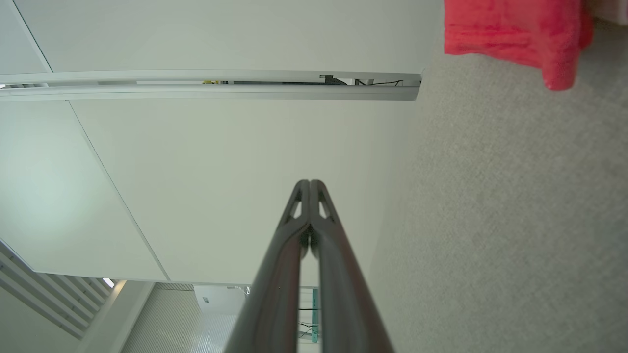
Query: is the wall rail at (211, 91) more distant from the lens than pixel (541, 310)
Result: Yes.
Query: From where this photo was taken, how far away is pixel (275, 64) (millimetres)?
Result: Around 621mm.
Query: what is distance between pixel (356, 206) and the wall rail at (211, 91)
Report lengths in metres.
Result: approx 0.611m
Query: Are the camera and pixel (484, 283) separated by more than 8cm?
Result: Yes.
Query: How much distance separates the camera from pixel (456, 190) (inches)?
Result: Approximately 8.9in.
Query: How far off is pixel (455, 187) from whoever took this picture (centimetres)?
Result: It's roughly 22.9cm from the lens.
